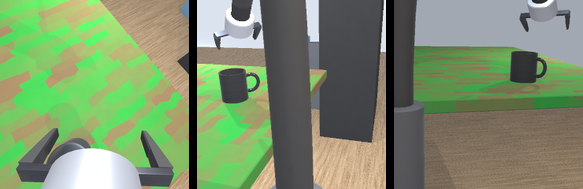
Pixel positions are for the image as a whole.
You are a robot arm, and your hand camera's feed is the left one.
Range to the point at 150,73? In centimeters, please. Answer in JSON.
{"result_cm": 33.2}
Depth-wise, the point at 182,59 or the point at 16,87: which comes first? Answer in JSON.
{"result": "point at 16,87"}
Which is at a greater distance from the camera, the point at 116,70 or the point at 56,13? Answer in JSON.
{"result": "point at 56,13"}
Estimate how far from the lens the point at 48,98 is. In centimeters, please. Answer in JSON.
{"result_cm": 31.3}
